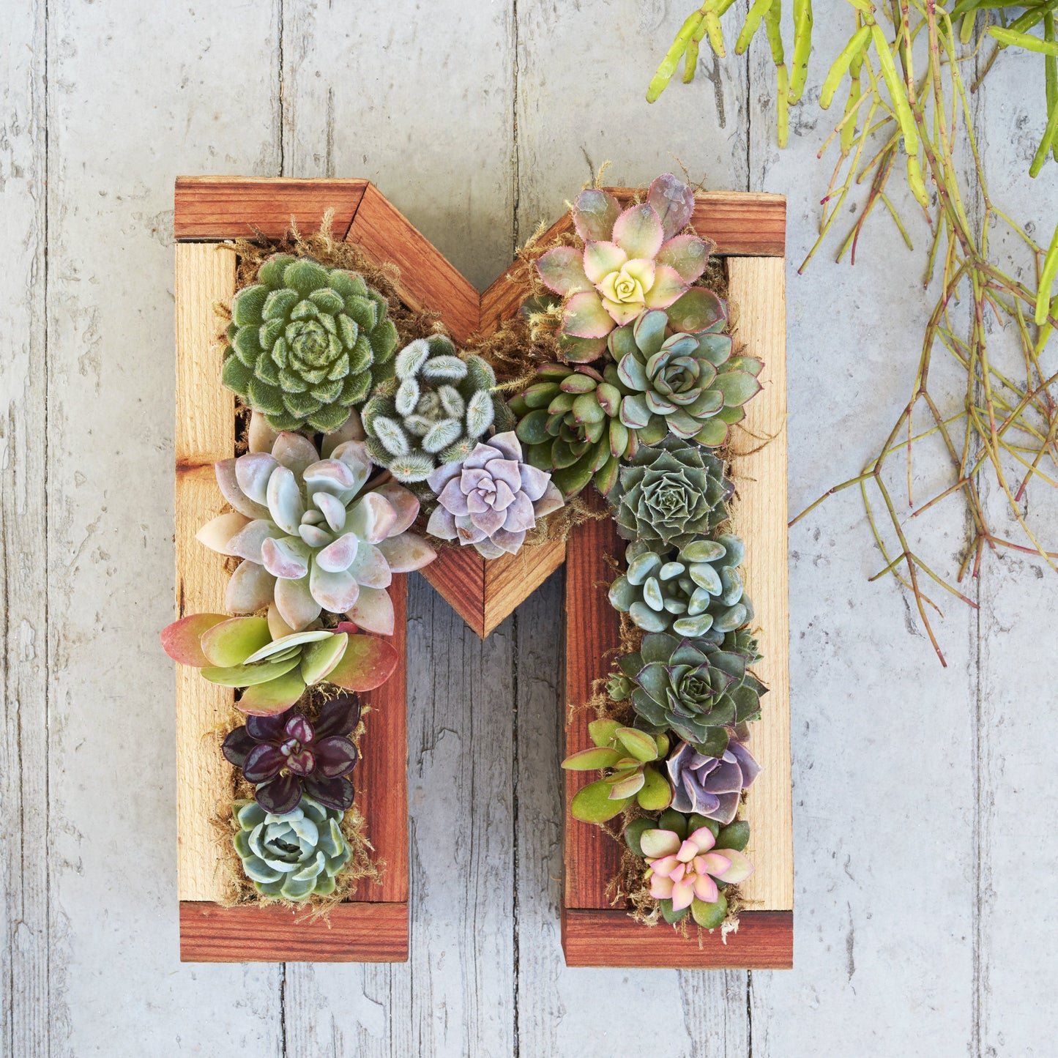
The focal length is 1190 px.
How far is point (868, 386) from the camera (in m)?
0.534
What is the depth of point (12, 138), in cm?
52.9
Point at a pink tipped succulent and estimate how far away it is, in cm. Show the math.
Pixel: (623, 263)
Edges: (562, 334), (689, 188)
Size in pixels = √((689 - 562)² + (334 - 188)²) = 194 px
Physical size ≈ 7.2 cm
Depth = focal length × physical size / size in pixels = 1190 × 7.2 / 194 = 44.2 cm
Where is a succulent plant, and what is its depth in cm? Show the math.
Pixel: (276, 658)
Edges: (162, 646), (392, 668)
Size in pixels = √((392 - 162)² + (668 - 646)²) = 231 px
Physical size ≈ 8.5 cm
Depth = focal length × physical size / size in pixels = 1190 × 8.5 / 231 = 43.8 cm
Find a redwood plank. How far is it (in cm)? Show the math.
Pixel: (582, 671)
Edges: (585, 906), (591, 490)
Size in pixels = √((591 - 585)² + (906 - 490)²) = 416 px
Physical size ≈ 16.7 cm
Depth = focal length × physical size / size in pixels = 1190 × 16.7 / 416 = 47.8 cm
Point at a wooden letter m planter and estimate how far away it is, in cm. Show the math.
Pixel: (471, 594)
Edges: (365, 182), (566, 960)
Size in pixels = √((566 - 365)² + (960 - 182)²) = 804 px
Physical size ≈ 32.2 cm
Depth = focal length × physical size / size in pixels = 1190 × 32.2 / 804 = 47.7 cm
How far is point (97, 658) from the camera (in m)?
0.531
